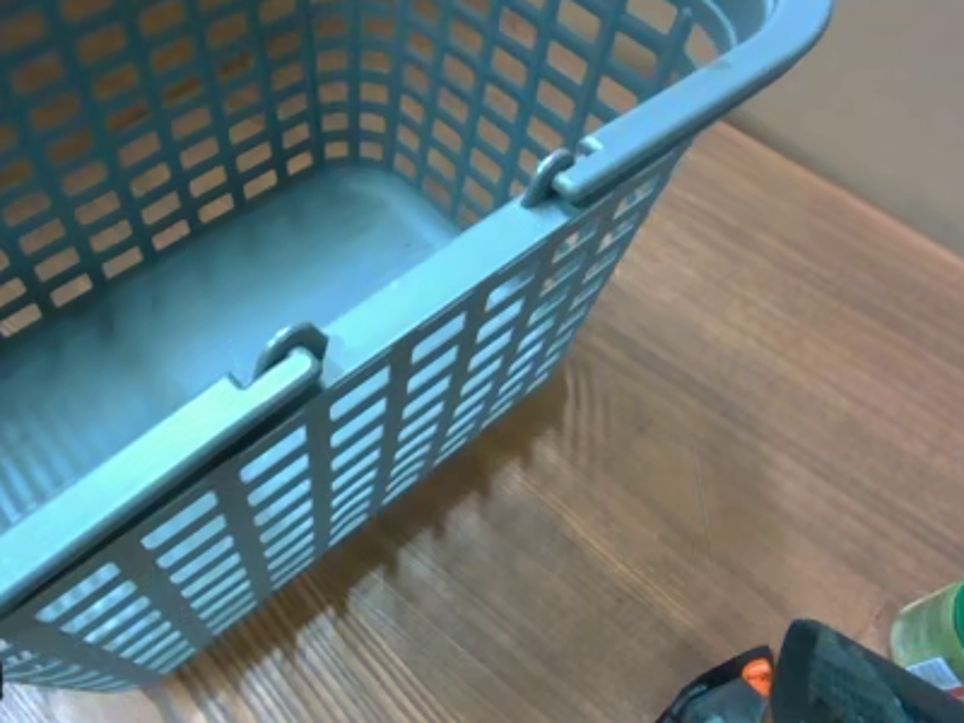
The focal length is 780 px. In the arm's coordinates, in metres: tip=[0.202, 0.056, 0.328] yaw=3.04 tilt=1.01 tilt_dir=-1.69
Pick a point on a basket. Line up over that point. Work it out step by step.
Basket: pixel (119, 242)
Where the gripper would land: below the image
Error right in the image ≈ -0.160 m
Error up in the image ≈ 0.314 m
Image right, in the arm's axes = (cos(yaw), sin(yaw)) = (cos(3.04), sin(3.04)) = (-0.995, 0.101)
Image up, in the arm's axes = (-sin(yaw), cos(yaw)) = (-0.101, -0.995)
Move = error right × image right + error up × image up = -0.160 × (-0.995, 0.101) + 0.314 × (-0.101, -0.995) = (0.127, -0.329) m
Target = tip + move = (0.202, 0.056) + (0.127, -0.329) = (0.329, -0.273) m
Length of the move = √(0.127² + (-0.329)²) = 0.353 m
Lined up already (within 0.02 m)? 0.353 ≥ 0.02, so no
